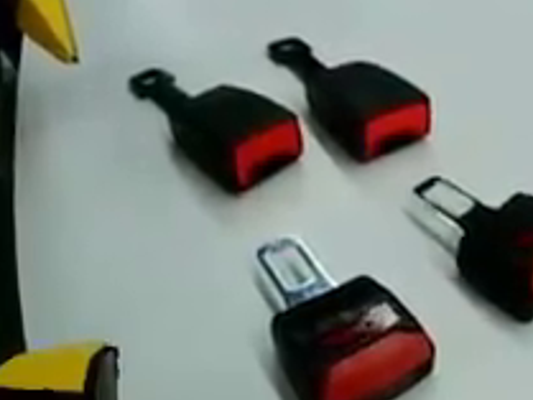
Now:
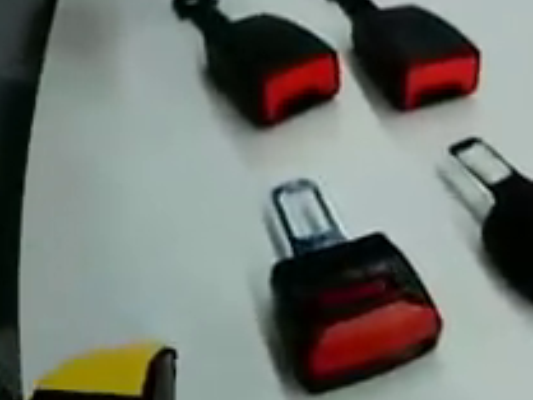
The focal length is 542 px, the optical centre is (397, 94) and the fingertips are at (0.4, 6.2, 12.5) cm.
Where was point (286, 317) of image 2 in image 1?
[292, 363]
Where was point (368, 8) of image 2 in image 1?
[318, 69]
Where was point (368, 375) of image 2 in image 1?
out of view
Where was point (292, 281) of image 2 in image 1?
[291, 330]
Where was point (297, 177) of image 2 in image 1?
[277, 235]
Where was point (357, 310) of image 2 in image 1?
[356, 347]
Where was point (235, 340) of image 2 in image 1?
[247, 391]
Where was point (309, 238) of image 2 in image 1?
[299, 290]
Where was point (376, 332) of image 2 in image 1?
[377, 364]
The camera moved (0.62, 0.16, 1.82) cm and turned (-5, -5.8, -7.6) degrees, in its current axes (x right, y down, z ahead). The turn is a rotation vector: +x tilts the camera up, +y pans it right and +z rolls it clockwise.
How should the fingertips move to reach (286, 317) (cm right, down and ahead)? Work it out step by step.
Same point in image 1: (292, 363)
Lens distortion: too large to triangulate
Estimated depth ≈ 16.9 cm
Right of the camera ≈ -3.7 cm
Down from the camera ≈ 7.5 cm
From the fingertips = (right, down, depth) - fingertips = (-3.7, 7.5, 16.9) - (0.4, 6.2, 12.5) = (-4.1, 1.3, 4.4) cm
Would the fingertips close on that exact spot? no
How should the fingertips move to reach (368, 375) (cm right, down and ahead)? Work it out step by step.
Same point in image 1: out of view, so can't triangulate
Estimated depth ≈ 16.9 cm
Right of the camera ≈ -1.0 cm
Down from the camera ≈ 9.7 cm
From the fingertips = (right, down, depth) - fingertips = (-1.0, 9.7, 16.9) - (0.4, 6.2, 12.5) = (-1.4, 3.5, 4.4) cm
Would the fingertips close on that exact spot? no
